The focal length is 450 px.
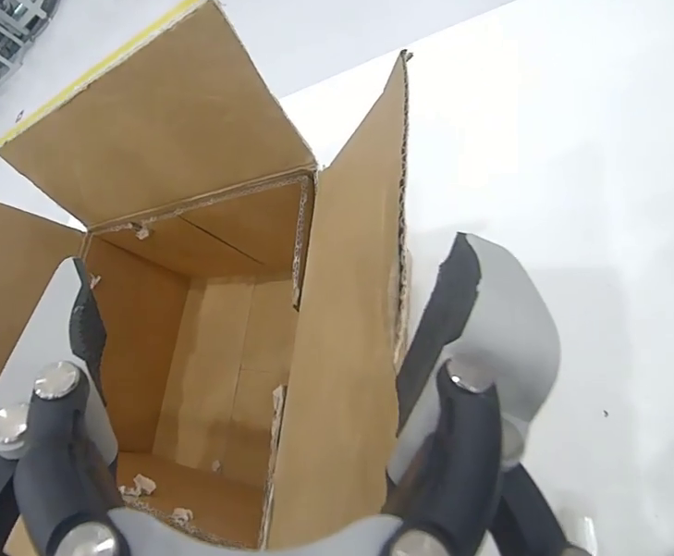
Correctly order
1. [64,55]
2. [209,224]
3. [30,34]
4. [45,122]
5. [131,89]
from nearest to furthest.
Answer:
1. [131,89]
2. [45,122]
3. [209,224]
4. [64,55]
5. [30,34]

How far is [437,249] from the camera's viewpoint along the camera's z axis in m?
0.41

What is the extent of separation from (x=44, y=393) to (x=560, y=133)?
0.42 m

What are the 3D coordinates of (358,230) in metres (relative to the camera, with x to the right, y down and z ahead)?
(0.008, -0.021, 0.210)

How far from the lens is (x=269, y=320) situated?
18.83 inches

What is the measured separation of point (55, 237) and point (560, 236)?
1.549ft

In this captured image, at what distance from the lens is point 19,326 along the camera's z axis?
15.36 inches

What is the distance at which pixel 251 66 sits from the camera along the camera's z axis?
23.7cm

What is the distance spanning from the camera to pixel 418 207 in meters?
0.43

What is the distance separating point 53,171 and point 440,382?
1.355 feet

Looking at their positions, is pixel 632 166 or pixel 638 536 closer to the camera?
pixel 638 536

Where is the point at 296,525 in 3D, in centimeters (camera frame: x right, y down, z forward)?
(-2.0, 11.4, 20.5)

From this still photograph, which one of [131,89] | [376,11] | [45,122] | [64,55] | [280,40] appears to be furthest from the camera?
[64,55]

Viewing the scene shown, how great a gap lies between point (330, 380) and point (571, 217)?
0.842ft

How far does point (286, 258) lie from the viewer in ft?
1.48

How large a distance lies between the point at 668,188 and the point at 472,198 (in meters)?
0.14

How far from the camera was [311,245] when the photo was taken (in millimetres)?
268

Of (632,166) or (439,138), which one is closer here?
(632,166)

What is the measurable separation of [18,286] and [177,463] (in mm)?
254

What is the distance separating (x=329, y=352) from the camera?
21.6 centimetres

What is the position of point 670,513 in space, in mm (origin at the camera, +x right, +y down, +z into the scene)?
(196, 138, 281)

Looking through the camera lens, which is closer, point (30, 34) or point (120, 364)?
point (120, 364)

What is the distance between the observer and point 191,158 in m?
0.31
